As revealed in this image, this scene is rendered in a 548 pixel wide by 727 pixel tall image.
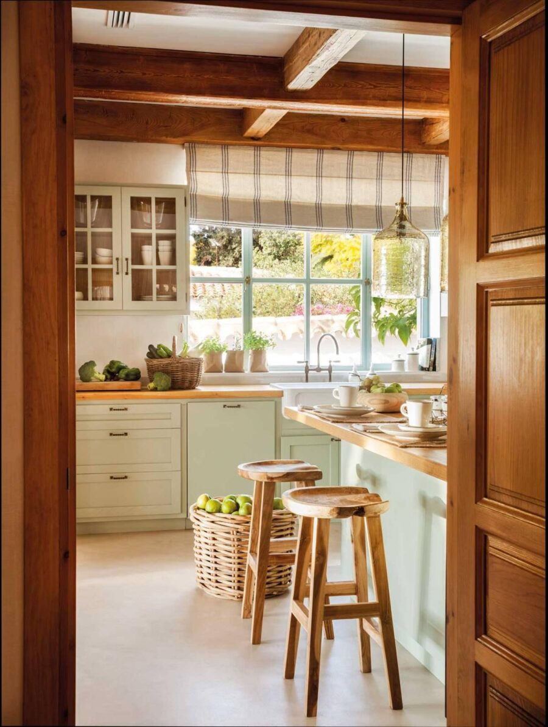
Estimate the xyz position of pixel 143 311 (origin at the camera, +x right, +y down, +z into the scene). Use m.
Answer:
(-0.91, -0.36, 5.37)

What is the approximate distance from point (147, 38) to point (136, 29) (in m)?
0.15

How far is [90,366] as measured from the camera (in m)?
5.19

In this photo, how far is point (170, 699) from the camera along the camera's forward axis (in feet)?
9.06

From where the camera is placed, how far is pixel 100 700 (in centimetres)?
272

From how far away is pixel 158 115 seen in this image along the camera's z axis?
213 inches

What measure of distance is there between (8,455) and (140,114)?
4073mm

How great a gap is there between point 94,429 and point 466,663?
3277 millimetres

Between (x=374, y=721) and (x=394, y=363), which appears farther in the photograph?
(x=394, y=363)

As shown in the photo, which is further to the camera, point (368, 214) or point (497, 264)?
point (368, 214)

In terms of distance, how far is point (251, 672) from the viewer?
9.75 feet

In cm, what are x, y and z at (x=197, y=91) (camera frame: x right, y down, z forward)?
(-44, -156, 444)

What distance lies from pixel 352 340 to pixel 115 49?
2922 millimetres

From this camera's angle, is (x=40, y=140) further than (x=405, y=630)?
No

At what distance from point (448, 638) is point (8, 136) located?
1.83 metres

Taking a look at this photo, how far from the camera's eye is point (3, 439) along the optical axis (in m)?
1.81

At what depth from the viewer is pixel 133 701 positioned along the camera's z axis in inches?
109

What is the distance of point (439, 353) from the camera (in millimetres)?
6355

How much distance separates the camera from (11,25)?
1801mm

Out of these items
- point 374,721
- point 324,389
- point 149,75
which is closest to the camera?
point 374,721

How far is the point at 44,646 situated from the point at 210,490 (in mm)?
3275

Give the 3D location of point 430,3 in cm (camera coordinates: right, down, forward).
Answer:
(43, -98, 211)

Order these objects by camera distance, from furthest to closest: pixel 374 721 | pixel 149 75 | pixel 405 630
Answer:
pixel 149 75, pixel 405 630, pixel 374 721
